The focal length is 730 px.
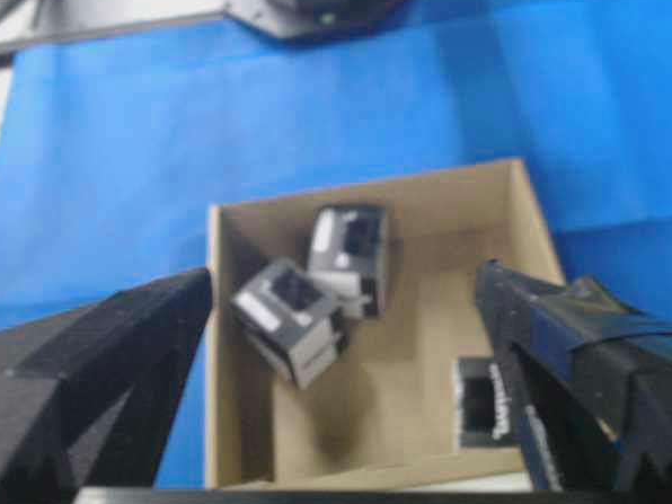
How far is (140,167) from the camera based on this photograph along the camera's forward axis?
632mm

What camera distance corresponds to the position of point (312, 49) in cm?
70.5

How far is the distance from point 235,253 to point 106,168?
7.05 inches

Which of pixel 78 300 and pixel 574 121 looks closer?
pixel 78 300

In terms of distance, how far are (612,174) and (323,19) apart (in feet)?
1.022

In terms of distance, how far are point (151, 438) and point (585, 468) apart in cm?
7.2

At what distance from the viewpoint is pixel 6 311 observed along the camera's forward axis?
1.811 ft

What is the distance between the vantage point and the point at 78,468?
0.117 meters

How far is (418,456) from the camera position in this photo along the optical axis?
0.454 meters

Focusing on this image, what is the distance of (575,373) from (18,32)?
813 mm

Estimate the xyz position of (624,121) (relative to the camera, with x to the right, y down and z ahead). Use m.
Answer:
(0.237, -0.108, 0.608)

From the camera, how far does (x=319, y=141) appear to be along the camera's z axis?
629mm

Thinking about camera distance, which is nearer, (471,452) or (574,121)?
(471,452)

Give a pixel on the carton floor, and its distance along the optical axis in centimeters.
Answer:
(412, 357), 49.6 centimeters

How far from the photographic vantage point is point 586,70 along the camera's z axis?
649 millimetres

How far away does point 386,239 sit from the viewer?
525mm

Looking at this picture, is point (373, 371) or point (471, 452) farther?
point (373, 371)

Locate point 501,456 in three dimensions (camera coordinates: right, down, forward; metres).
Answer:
(0.087, 0.108, 0.387)
